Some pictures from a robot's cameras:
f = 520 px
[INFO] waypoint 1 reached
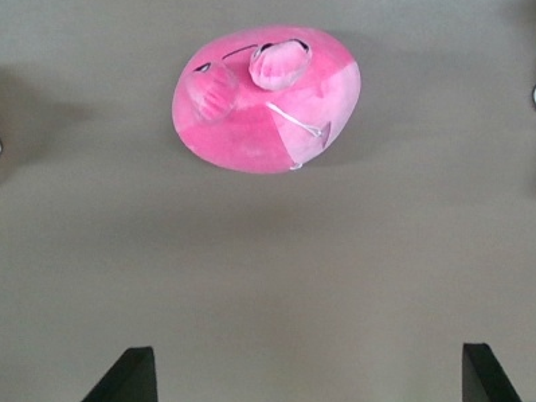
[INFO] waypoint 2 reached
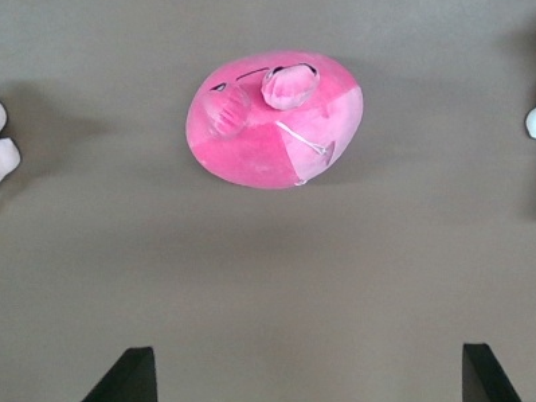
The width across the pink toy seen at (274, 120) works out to 178 millimetres.
